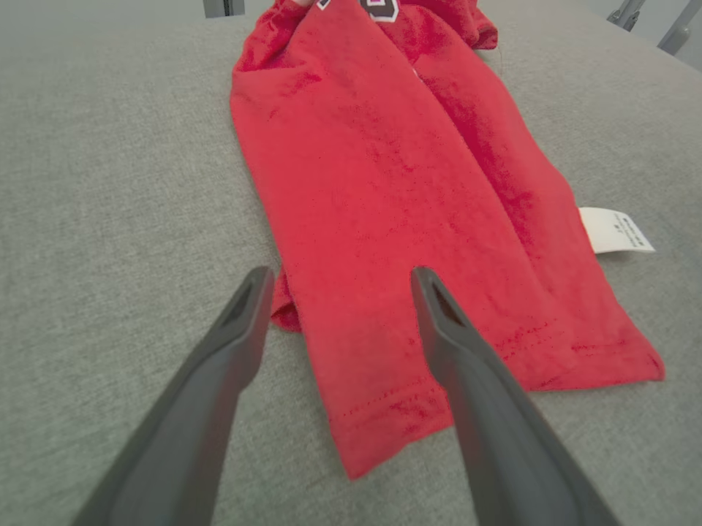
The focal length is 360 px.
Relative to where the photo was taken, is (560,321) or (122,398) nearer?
(122,398)

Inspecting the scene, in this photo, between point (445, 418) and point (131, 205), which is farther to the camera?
point (131, 205)

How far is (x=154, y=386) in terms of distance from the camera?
11.9 centimetres

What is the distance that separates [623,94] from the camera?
0.28 metres

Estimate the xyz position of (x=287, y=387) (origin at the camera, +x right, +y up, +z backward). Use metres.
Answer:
(-0.022, -0.044, -0.126)

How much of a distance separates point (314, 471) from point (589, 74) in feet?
1.20

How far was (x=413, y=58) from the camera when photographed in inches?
8.00

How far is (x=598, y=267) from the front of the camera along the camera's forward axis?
16.4 centimetres

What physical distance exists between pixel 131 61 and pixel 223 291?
196 millimetres

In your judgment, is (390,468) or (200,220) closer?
(390,468)

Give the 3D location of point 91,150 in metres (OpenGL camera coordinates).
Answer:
(-0.129, 0.056, -0.173)

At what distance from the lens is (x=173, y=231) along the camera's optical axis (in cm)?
15.1

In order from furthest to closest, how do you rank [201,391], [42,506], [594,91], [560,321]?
[594,91] → [560,321] → [42,506] → [201,391]

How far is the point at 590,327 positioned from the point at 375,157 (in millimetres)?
122

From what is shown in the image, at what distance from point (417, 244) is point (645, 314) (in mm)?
116

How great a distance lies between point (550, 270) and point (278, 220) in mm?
121

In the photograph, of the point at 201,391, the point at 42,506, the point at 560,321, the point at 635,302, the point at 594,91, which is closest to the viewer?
the point at 201,391

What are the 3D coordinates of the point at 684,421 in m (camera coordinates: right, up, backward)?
(0.137, -0.066, -0.142)

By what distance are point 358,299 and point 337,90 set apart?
12.4 cm

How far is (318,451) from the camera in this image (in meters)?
0.12

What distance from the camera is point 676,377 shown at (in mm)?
151

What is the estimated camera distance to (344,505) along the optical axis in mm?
111

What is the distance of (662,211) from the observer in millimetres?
208
